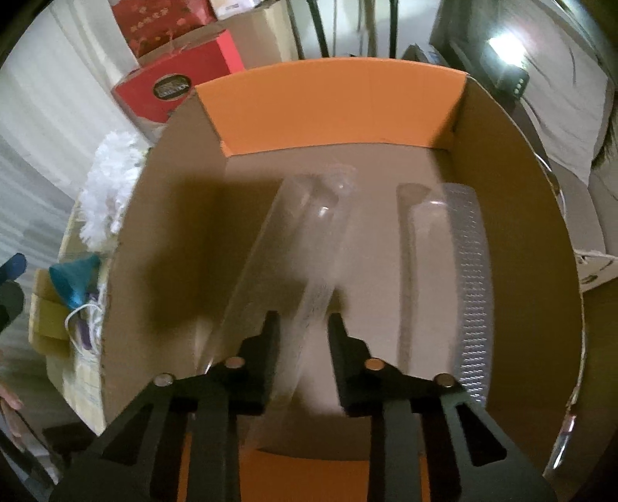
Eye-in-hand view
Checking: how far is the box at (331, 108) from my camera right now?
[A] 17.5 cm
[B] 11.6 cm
A

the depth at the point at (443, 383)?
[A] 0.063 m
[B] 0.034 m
A

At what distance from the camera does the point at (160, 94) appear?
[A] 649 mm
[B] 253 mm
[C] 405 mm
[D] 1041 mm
C

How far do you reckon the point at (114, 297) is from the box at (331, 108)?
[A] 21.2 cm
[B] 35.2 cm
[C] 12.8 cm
A

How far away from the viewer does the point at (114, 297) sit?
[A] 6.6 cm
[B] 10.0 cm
B

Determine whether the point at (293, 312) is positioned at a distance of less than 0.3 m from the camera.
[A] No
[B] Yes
B

